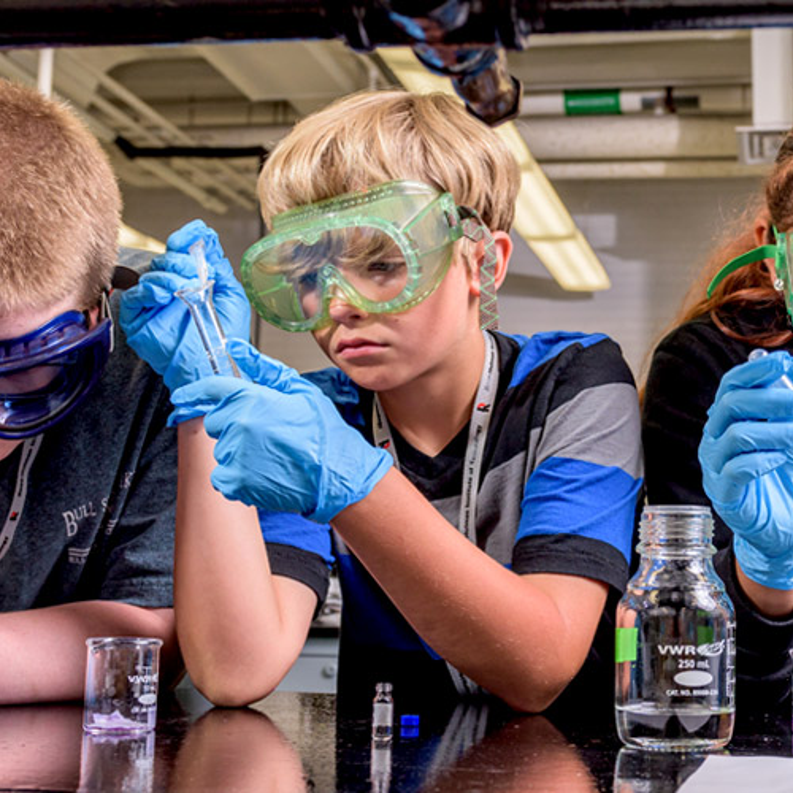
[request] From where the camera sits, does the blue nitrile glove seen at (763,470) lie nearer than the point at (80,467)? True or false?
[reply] true
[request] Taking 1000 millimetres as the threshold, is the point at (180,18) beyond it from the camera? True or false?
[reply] false
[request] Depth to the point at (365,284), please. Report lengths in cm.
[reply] 106.9
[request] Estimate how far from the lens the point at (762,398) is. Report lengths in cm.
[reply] 95.0
